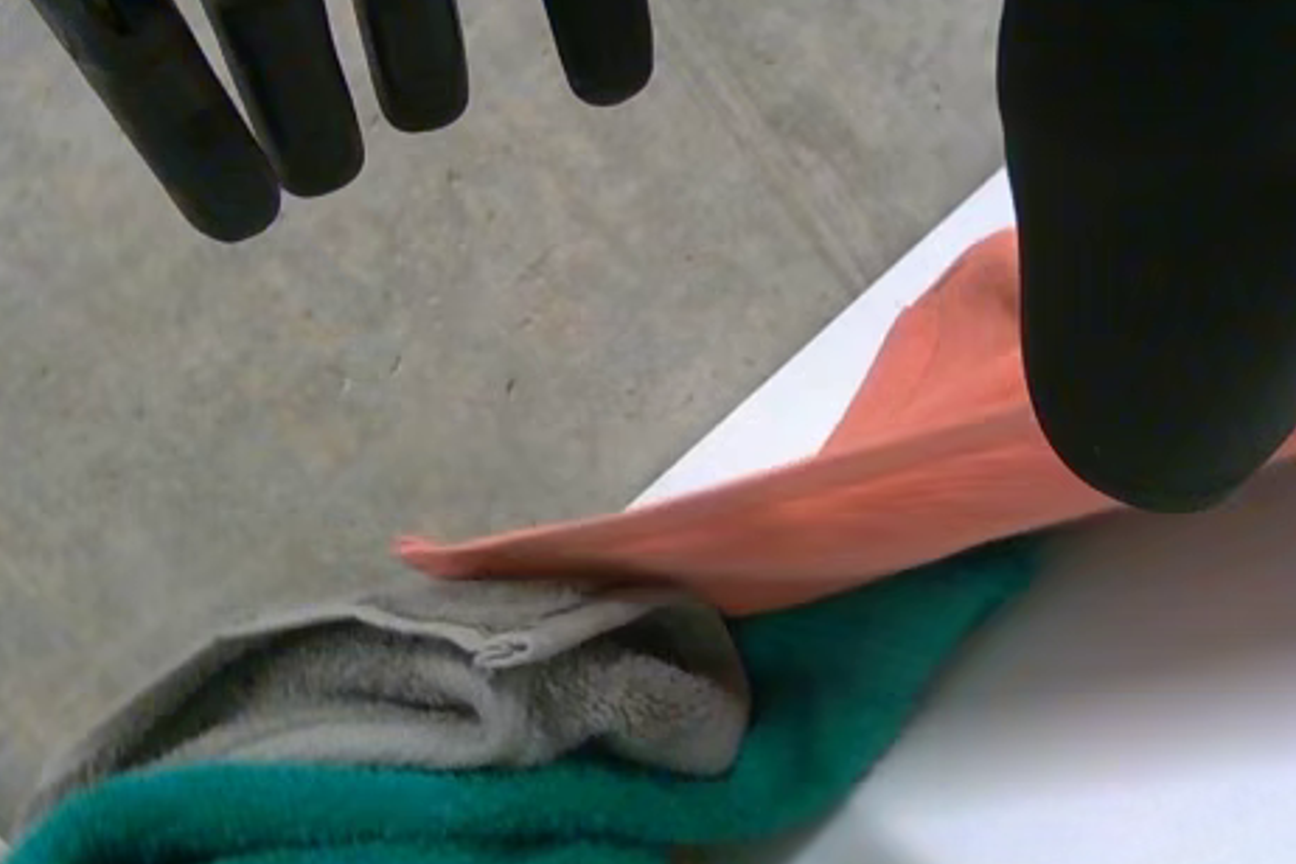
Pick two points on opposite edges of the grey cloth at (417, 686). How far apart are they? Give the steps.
Real size ≈ 18.7 cm
Opposite edges: (119, 707), (738, 664)
Apparent size = sqrt((738 - 119)^2 + (707 - 664)^2) = 620 px
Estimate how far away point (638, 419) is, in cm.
65.3
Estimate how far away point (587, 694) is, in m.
0.285
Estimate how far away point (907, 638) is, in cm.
32.6
